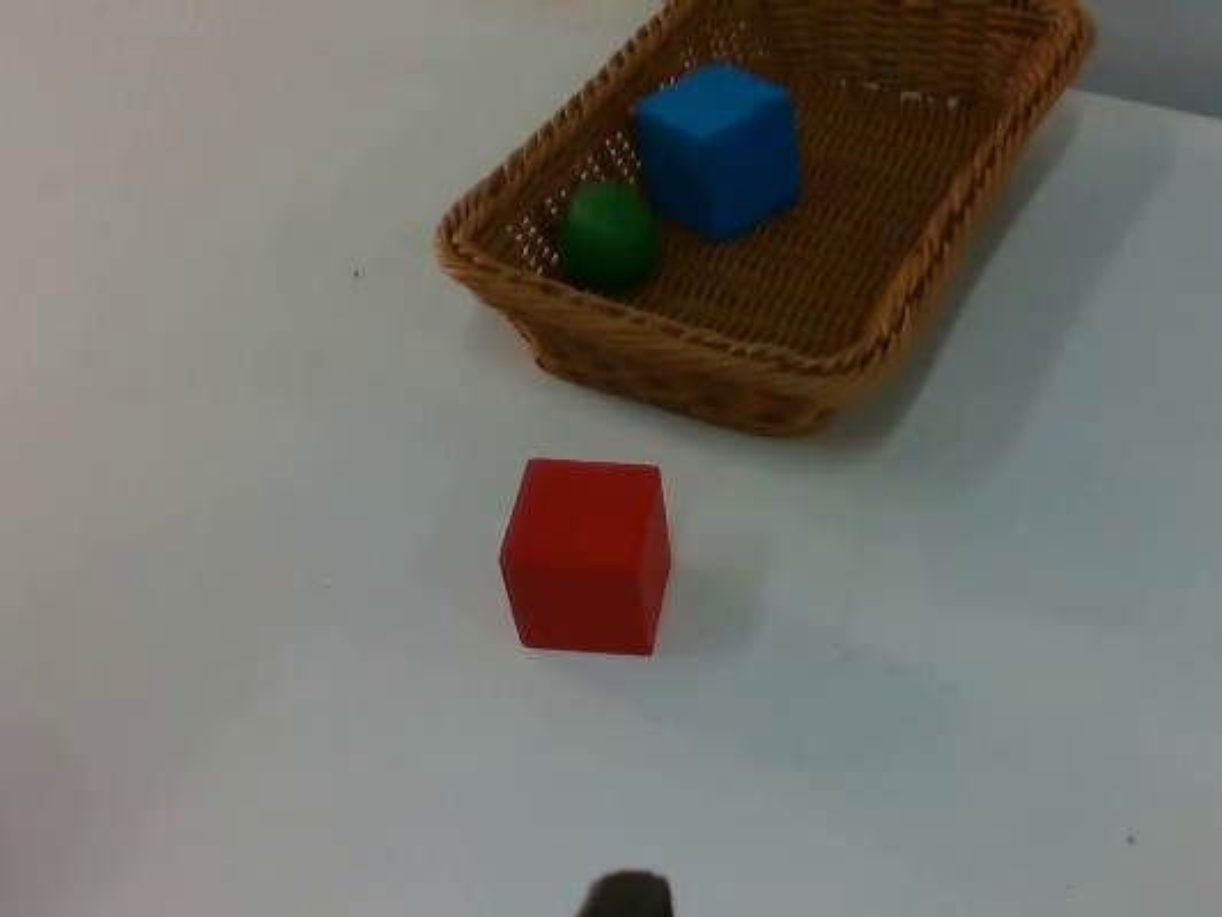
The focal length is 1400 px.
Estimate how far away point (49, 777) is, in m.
0.47
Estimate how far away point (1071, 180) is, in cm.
66.7
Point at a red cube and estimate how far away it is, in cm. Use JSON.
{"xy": [586, 555], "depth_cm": 45.5}
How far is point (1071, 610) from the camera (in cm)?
49.7
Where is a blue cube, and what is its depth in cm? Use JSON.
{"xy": [717, 150], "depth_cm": 58.8}
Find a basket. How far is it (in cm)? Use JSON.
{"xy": [759, 380], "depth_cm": 50.1}
